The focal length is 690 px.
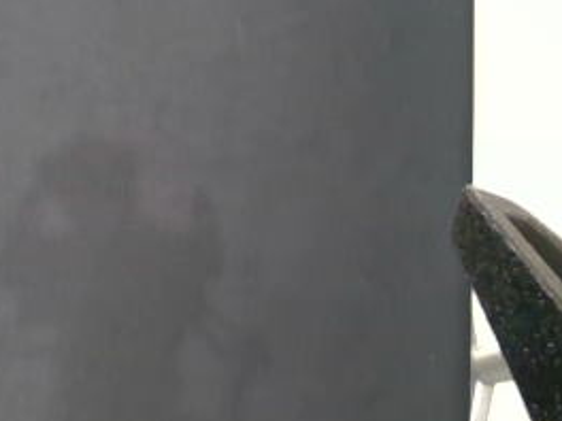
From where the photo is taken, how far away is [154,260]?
42.0 cm

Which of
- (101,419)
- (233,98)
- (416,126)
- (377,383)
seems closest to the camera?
(101,419)

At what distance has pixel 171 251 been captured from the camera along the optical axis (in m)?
0.426

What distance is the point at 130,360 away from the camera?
0.393m

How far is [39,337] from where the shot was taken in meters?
0.376

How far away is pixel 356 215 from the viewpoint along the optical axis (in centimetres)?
48.7

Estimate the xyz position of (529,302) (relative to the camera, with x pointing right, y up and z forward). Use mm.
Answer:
(35, -14, 110)

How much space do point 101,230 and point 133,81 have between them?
0.108 metres

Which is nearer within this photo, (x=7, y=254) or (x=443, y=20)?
(x=7, y=254)

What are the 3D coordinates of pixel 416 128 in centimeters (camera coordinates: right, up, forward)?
(9.2, 5.8, 53.2)

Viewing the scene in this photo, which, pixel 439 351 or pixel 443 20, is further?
pixel 443 20

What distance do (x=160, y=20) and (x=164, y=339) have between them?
22.3 centimetres

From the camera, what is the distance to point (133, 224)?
1.384ft

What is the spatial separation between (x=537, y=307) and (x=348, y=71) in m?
0.434

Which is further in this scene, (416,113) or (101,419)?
(416,113)

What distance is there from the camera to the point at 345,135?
1.663ft

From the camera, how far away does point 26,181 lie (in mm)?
404

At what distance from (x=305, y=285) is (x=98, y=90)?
18.5 centimetres

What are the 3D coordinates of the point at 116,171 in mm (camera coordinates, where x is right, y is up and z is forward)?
(-105, 25, 429)

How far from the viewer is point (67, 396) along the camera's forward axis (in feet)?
1.219

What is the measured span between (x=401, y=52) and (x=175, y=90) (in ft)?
0.597

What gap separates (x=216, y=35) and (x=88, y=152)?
13.2 centimetres

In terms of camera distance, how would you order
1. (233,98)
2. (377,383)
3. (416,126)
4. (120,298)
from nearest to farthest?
(120,298)
(377,383)
(233,98)
(416,126)
